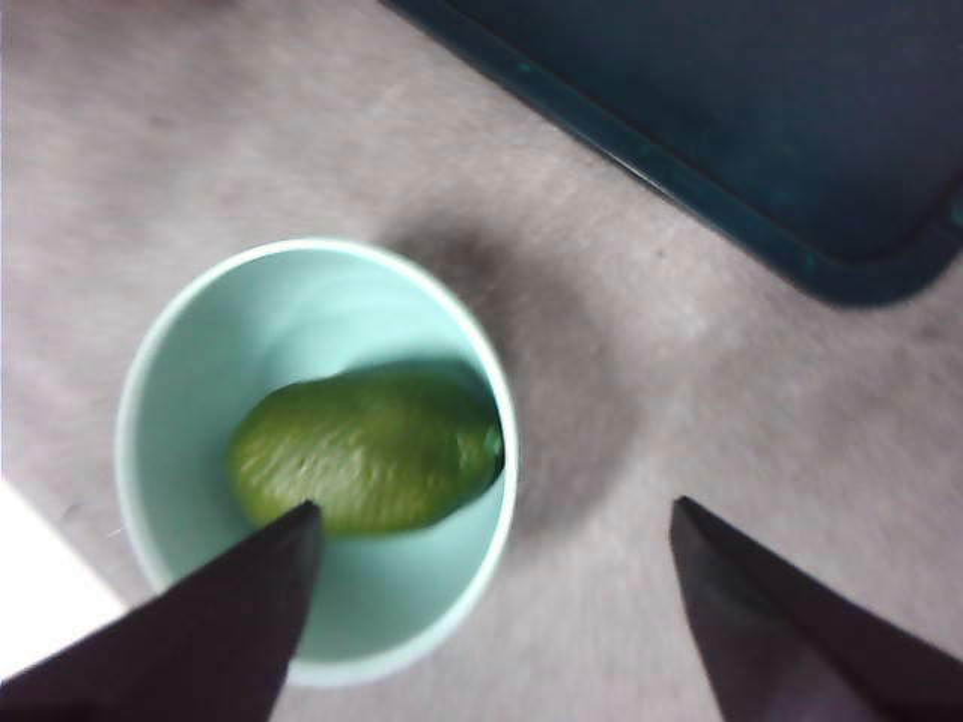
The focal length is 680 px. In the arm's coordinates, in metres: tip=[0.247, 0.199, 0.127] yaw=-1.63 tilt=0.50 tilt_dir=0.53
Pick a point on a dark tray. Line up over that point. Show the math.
Dark tray: pixel (801, 121)
Where the gripper would land: (585, 463)
Offset right in the picture ≈ 0.065 m
Offset up in the picture ≈ 0.106 m
Picture right, in the arm's axes = (cos(yaw), sin(yaw)) = (cos(-1.63), sin(-1.63)) = (-0.059, -0.998)
Picture up, in the arm's axes = (-sin(yaw), cos(yaw)) = (0.998, -0.059)
Move = offset right · picture right + offset up · picture up = 0.065 · (-0.059, -0.998) + 0.106 · (0.998, -0.059) = (0.102, -0.071) m
Target = tip + move = (0.247, 0.199) + (0.102, -0.071) = (0.349, 0.128) m
Distance to move = √(0.102² + (-0.071)²) = 0.124 m
Lined up already (within 0.02 m)? 0.124 ≥ 0.02, so no
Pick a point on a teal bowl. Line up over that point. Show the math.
Teal bowl: pixel (289, 312)
Where the gripper would land: (585, 463)
Offset right in the picture ≈ -0.091 m
Offset up in the picture ≈ 0.048 m
Picture right, in the arm's axes = (cos(yaw), sin(yaw)) = (cos(-1.63), sin(-1.63)) = (-0.059, -0.998)
Picture up, in the arm's axes = (-sin(yaw), cos(yaw)) = (0.998, -0.059)
Move = offset right · picture right + offset up · picture up = -0.091 · (-0.059, -0.998) + 0.048 · (0.998, -0.059) = (0.053, 0.088) m
Target = tip + move = (0.247, 0.199) + (0.053, 0.088) = (0.300, 0.287) m
Distance to move = √(0.053² + 0.088²) = 0.103 m
Lined up already (within 0.02 m)? 0.103 ≥ 0.02, so no
